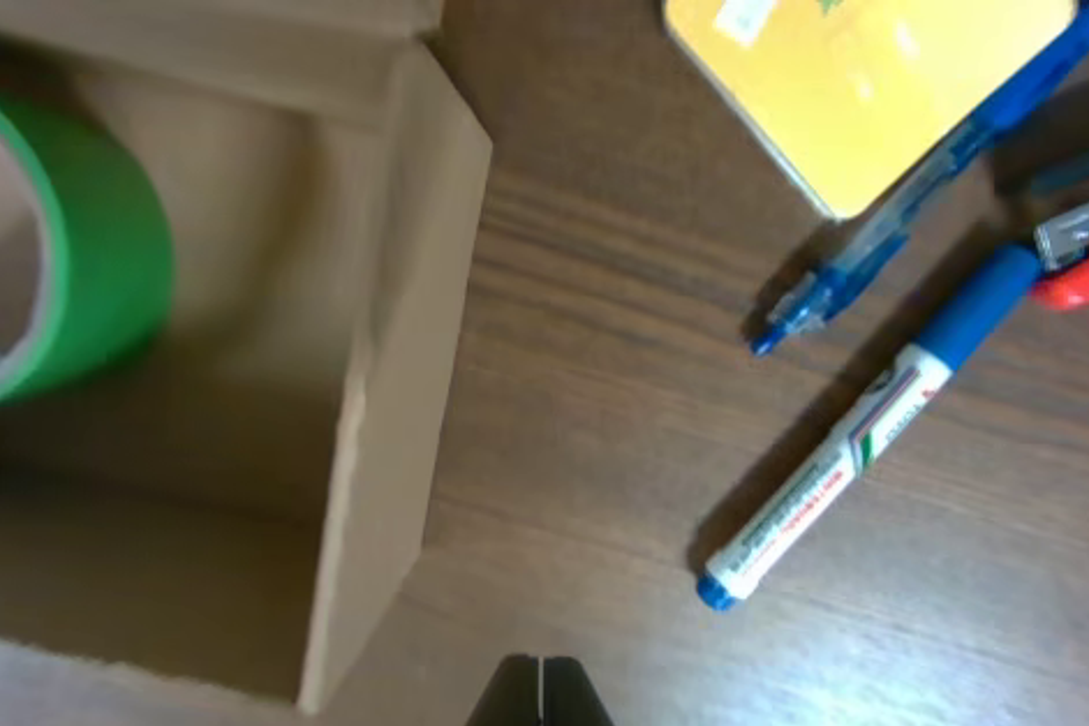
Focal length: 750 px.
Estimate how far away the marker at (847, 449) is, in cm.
21.8
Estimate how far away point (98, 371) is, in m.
0.240
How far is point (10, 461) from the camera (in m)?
0.257
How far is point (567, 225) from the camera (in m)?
0.231
